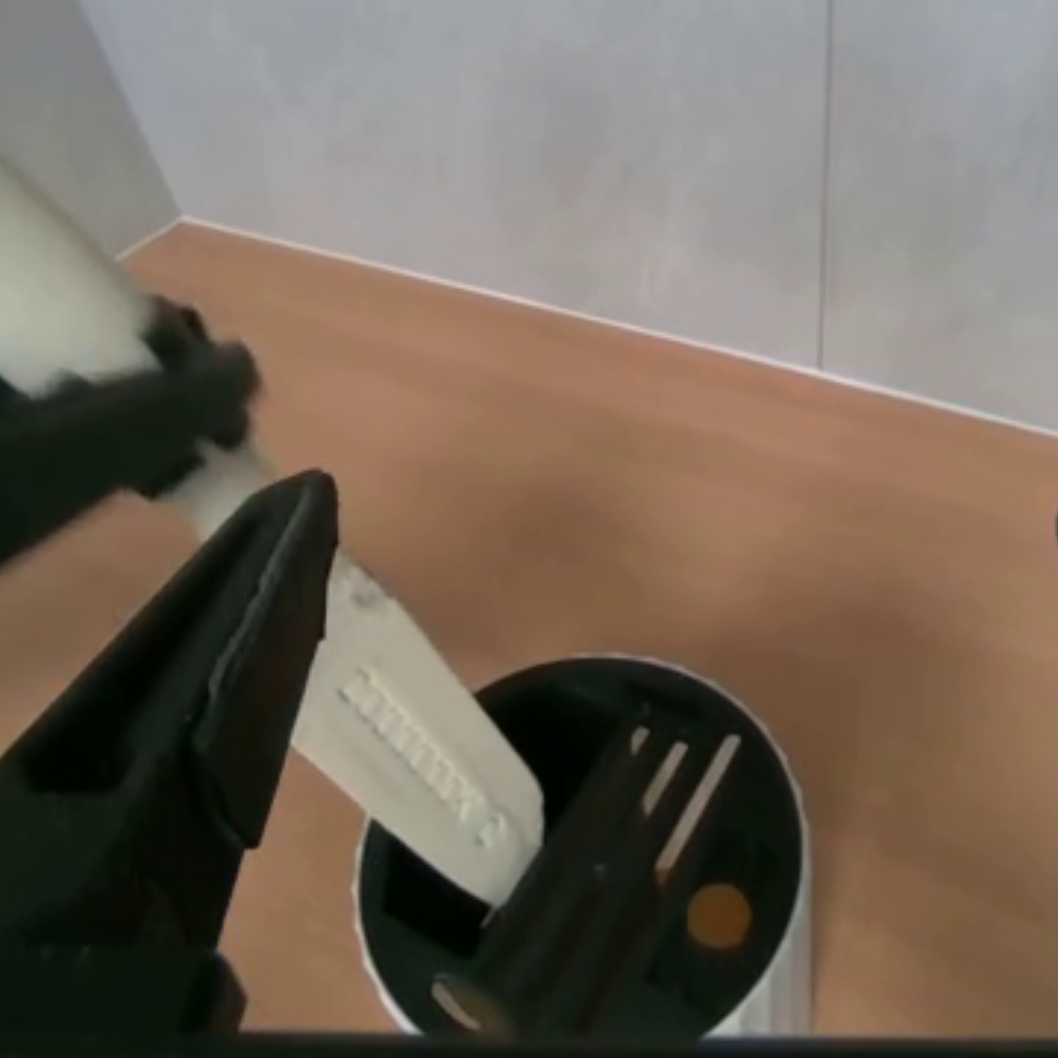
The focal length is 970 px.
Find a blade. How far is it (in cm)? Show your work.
Position in the image: (395, 733)
Opposite edges: (354, 794), (462, 686)
Size in pixels = √((462 - 354)² + (794 - 686)²) = 153 px
Actual size ≈ 4.3 cm
Distance = focal length · actual size / size in pixels = 970 · 4.3 / 153 = 27.3 cm
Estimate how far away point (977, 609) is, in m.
0.629
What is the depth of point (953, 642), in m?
0.613
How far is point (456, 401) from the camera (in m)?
0.861
